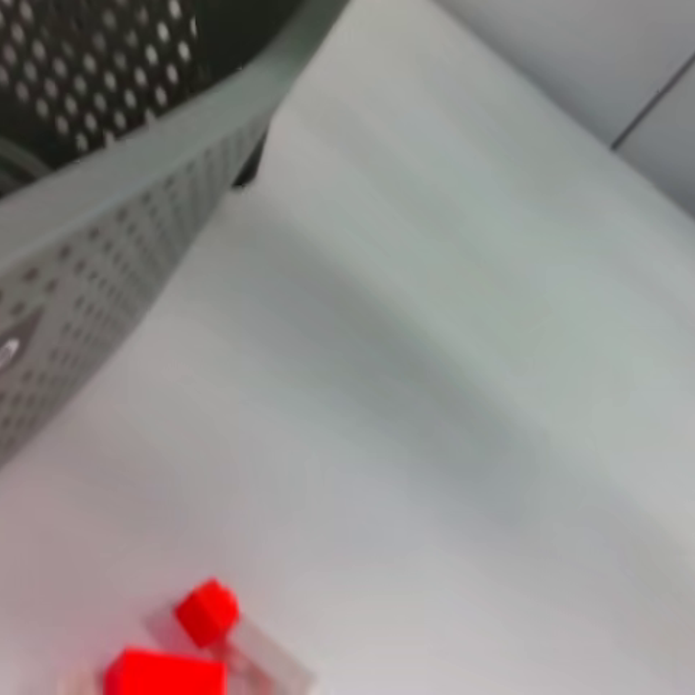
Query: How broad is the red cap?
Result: 19 millimeters.
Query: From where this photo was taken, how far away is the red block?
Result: 257 millimeters.
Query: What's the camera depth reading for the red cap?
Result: 277 millimeters.
